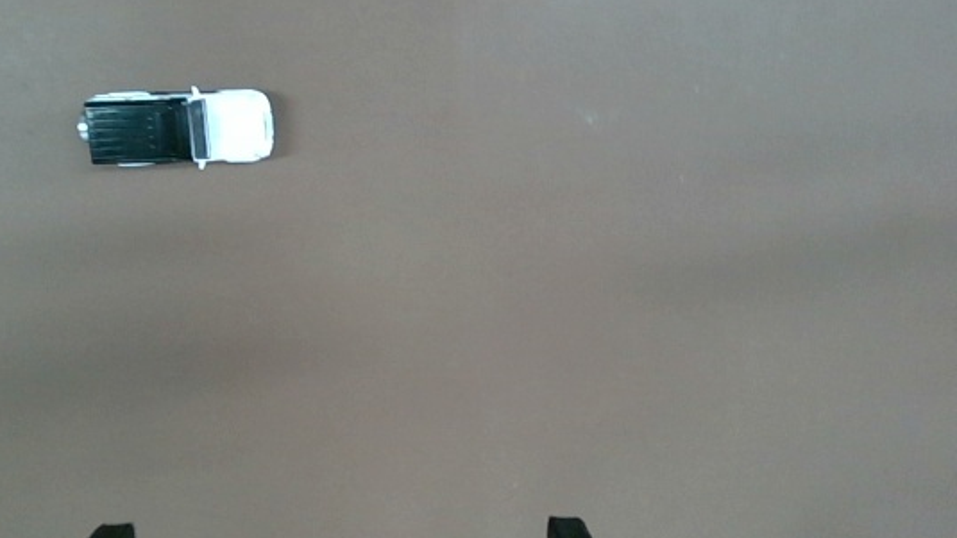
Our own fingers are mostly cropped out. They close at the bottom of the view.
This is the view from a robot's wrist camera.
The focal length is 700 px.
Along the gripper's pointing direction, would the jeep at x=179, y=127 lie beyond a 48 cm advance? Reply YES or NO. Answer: NO
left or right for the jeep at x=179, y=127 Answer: Left
